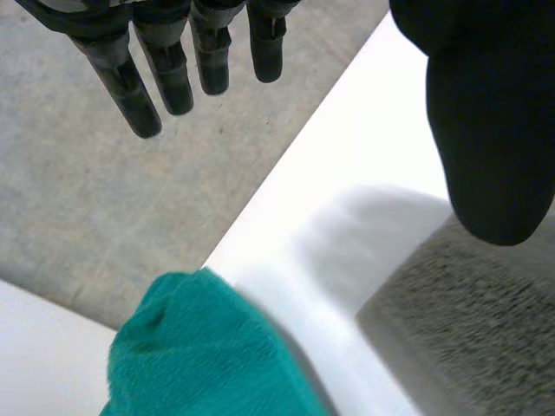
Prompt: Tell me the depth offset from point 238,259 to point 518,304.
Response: -29.4 centimeters

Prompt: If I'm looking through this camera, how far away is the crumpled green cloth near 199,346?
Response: 19.8 centimeters

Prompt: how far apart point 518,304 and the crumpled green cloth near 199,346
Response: 16.1 centimeters

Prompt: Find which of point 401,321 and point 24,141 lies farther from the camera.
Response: point 24,141

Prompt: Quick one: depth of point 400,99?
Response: 31.5 centimeters

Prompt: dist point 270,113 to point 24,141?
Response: 34.4 centimeters

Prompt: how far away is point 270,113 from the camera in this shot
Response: 52.8 centimeters

